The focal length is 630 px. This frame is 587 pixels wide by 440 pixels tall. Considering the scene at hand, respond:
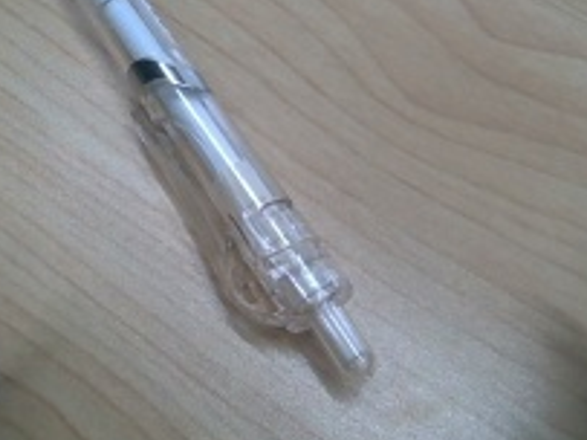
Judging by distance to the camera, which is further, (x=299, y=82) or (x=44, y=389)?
(x=299, y=82)

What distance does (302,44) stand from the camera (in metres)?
0.130

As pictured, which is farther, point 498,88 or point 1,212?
point 498,88

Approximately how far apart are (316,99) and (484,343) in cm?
5.4

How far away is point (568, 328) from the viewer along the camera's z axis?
10.4cm

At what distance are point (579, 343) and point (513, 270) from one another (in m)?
0.015

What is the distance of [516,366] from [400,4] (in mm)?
78

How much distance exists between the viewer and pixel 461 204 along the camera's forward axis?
11.4cm

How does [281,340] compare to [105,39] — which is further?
[105,39]

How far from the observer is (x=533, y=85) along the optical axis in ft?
0.421

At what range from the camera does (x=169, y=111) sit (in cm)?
10.9

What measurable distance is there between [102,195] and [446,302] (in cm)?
6.2

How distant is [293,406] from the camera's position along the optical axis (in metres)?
0.095

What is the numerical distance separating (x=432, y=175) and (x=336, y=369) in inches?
1.60

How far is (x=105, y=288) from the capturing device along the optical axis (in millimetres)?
102

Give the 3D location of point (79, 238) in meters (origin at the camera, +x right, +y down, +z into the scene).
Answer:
(-0.037, 0.003, 0.106)

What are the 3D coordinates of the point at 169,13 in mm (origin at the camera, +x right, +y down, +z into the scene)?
(-26, -44, 132)

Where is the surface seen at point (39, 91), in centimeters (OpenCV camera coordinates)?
(-5.0, -2.5, 12.0)

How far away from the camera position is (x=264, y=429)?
3.65 inches

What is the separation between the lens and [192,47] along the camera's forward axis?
0.128 m

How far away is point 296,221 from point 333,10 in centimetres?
5.7
